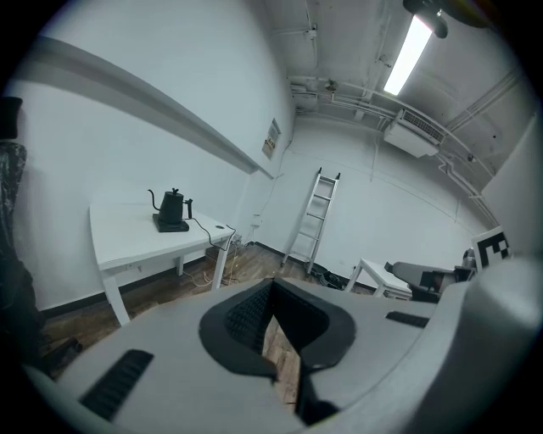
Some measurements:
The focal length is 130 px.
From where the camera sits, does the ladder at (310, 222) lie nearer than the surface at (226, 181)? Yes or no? No
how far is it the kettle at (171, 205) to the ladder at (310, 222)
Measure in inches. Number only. 86.5
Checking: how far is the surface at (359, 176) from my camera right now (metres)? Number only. 2.090
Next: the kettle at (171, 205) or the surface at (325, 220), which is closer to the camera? kettle at (171, 205)
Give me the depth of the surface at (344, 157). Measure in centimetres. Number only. 214.8
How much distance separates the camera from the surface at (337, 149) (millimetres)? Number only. 2172
